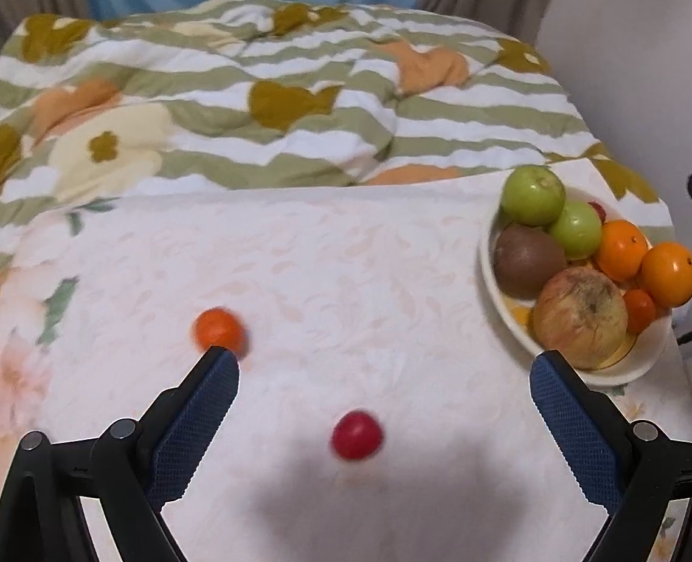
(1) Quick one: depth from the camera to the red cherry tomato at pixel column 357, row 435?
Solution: 212 mm
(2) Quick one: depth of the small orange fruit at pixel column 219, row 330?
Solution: 235 mm
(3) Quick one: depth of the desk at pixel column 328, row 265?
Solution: 294 mm
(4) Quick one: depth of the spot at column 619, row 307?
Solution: 207 mm
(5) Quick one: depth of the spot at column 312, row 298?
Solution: 280 mm
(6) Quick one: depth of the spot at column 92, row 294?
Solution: 268 mm
